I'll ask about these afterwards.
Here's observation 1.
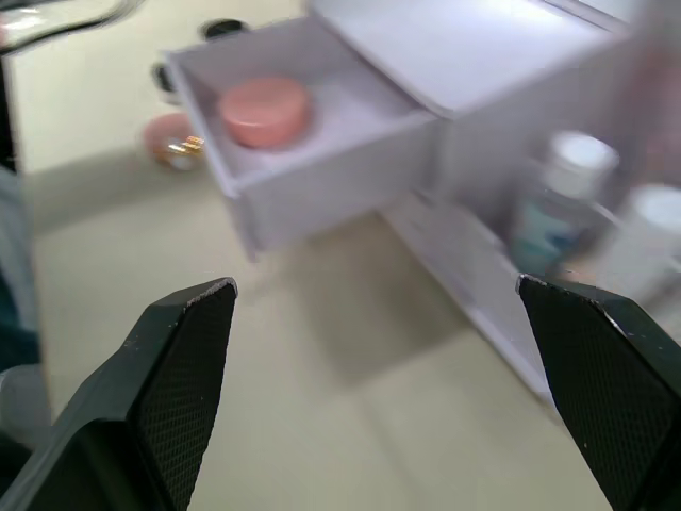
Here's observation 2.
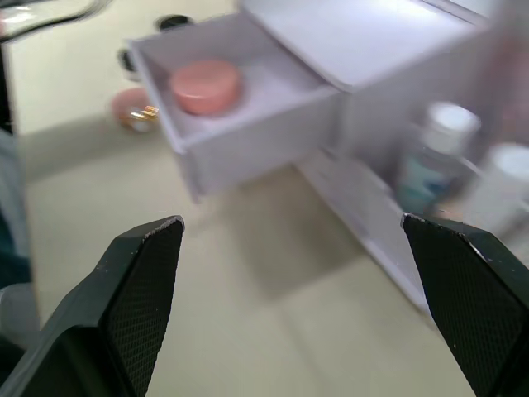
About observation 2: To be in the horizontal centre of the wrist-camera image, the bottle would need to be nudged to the left.
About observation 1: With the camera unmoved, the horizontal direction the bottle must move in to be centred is left.
